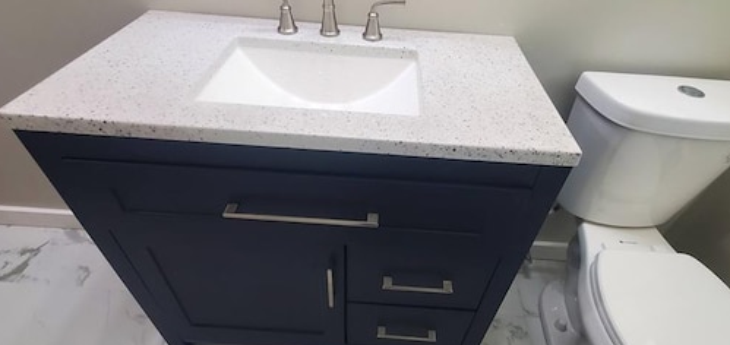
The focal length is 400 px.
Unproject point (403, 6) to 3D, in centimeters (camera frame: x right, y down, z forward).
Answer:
(10, -43, 102)

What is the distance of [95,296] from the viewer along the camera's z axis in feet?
4.57

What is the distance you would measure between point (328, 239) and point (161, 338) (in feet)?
2.67

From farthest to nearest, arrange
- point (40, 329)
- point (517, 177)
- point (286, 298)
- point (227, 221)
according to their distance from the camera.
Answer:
point (40, 329), point (286, 298), point (227, 221), point (517, 177)

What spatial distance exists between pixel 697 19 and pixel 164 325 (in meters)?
1.61

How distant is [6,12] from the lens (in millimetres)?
1108

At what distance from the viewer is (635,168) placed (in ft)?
3.12

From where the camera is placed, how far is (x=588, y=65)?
3.48 feet

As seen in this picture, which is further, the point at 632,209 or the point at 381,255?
the point at 632,209

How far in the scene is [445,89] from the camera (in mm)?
796

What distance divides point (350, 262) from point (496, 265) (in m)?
0.31

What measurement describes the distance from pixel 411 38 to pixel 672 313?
88 centimetres

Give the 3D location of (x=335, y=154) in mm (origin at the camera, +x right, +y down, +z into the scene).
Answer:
(-47, -31, 659)

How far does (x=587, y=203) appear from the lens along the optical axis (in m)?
1.07

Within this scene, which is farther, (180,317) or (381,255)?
(180,317)

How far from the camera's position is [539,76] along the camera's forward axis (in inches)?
43.2

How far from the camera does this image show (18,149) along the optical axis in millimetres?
1409

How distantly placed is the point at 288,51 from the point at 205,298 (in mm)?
648

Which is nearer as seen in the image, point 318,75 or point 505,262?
point 505,262

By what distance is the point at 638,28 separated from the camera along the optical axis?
3.24 feet

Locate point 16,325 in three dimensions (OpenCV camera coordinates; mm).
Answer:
(-1071, 471, 1305)

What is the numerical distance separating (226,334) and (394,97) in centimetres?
79

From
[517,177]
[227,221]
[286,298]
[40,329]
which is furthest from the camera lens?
[40,329]
